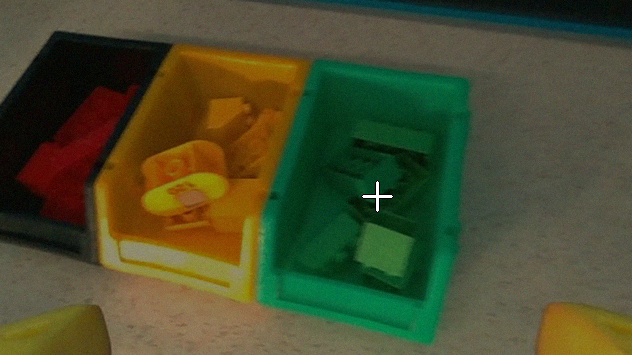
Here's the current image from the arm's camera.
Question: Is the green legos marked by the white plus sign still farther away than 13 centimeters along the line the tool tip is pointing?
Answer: Yes.

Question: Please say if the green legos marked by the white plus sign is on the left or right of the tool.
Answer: right

